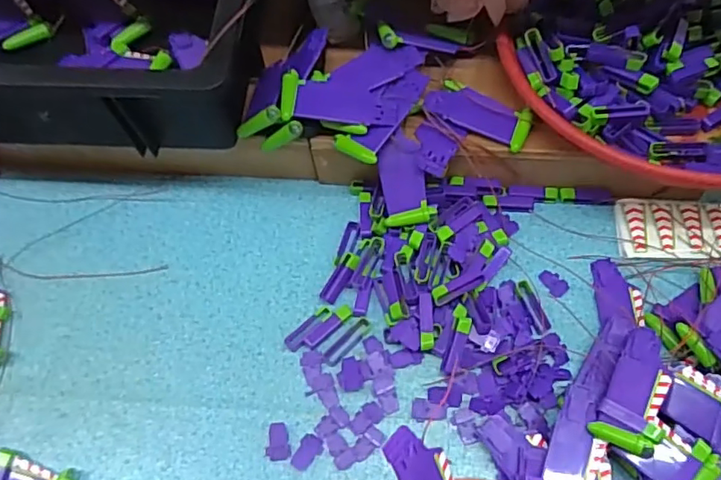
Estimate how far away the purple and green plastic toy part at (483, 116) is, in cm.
46.1
